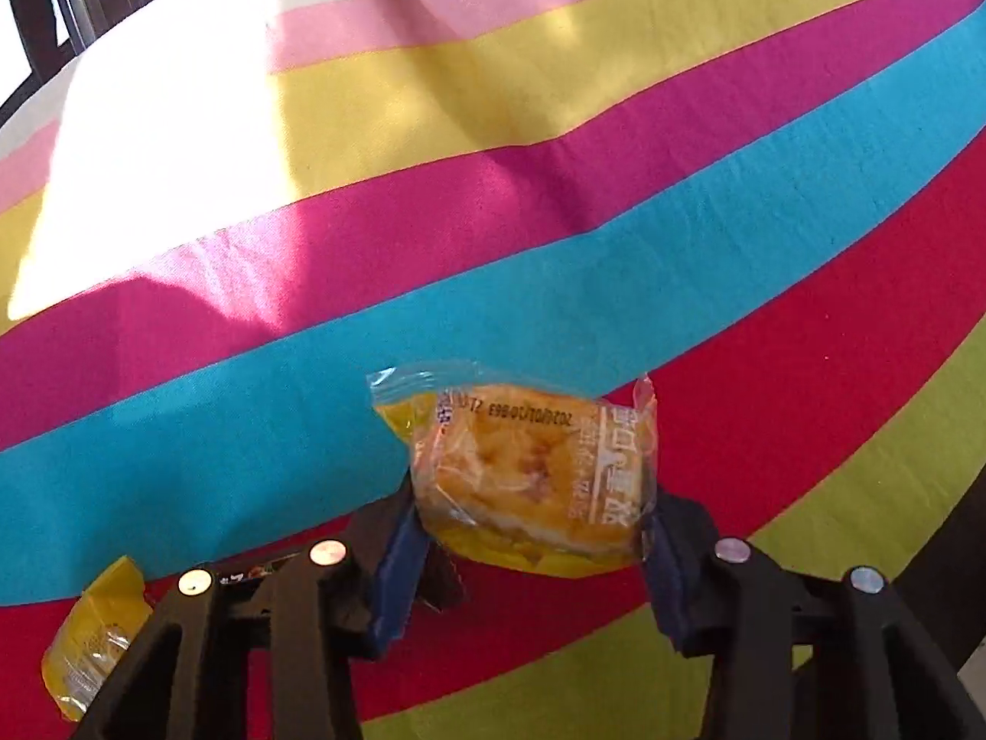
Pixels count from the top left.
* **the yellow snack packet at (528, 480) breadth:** 51 mm
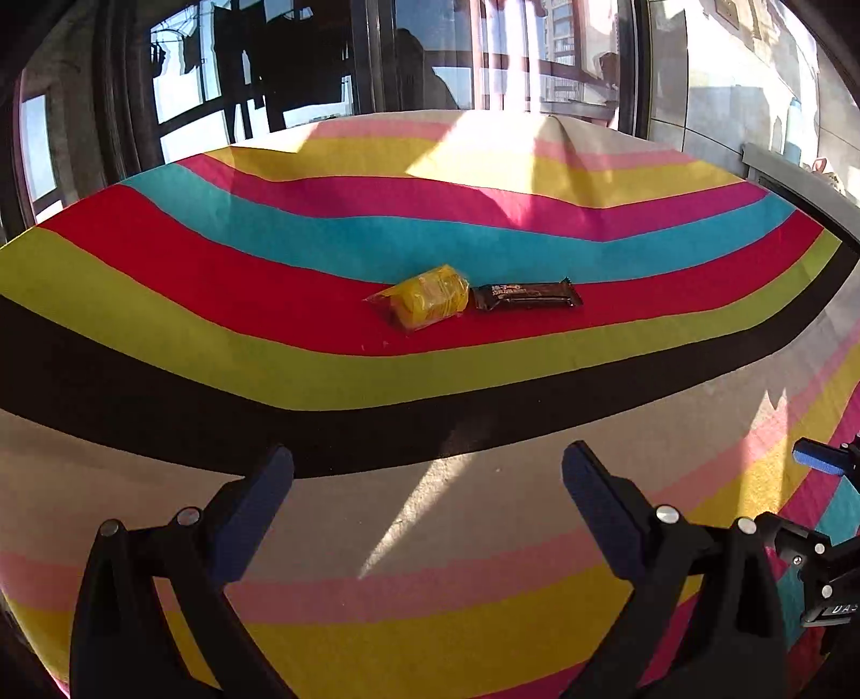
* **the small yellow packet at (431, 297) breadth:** 37 mm
